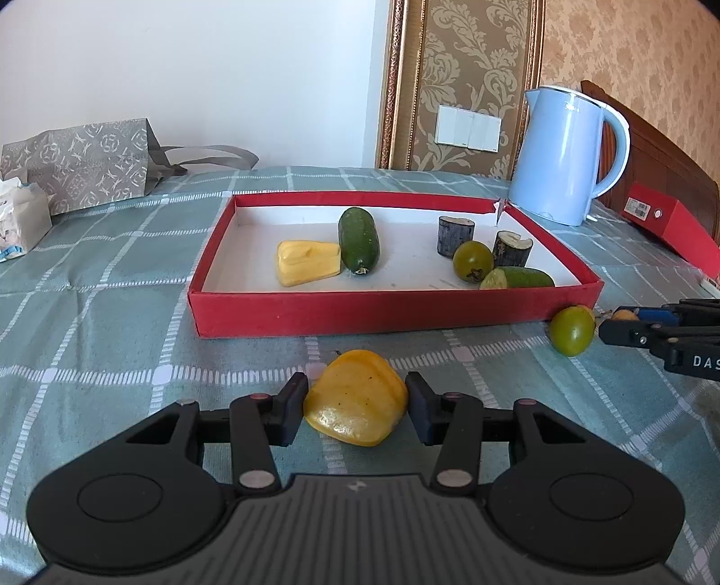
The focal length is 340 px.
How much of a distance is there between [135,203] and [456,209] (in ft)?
1.40

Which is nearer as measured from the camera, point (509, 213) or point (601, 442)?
point (601, 442)

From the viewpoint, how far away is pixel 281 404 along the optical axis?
4.05 inches

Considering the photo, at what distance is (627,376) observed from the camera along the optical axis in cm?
19.1

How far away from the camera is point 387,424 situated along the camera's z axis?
0.13 m

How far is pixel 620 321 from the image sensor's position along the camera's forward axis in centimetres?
17.6

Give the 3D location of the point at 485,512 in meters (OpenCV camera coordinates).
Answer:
(0.024, 0.039, 0.050)

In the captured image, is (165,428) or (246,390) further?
(246,390)

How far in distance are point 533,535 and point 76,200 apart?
1.846 ft

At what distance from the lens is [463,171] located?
73.9cm

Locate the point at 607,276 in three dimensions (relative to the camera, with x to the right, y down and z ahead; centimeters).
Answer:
(31.3, -3.0, 33.4)

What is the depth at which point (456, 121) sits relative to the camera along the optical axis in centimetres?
66.2

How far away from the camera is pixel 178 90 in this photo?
0.56 meters

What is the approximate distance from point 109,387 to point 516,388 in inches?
9.43

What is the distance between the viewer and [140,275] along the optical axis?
0.25 metres

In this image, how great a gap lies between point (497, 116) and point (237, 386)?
31.92 inches

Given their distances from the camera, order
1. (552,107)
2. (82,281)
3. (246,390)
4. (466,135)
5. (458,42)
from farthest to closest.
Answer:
(466,135)
(458,42)
(552,107)
(82,281)
(246,390)

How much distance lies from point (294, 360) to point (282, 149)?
25.59 inches

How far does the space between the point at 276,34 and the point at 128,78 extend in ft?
1.15

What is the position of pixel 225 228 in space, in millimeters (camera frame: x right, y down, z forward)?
(-117, -64, 282)

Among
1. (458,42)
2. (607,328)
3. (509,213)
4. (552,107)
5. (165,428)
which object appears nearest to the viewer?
(165,428)

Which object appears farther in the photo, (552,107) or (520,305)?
(552,107)

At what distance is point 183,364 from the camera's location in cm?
17.3
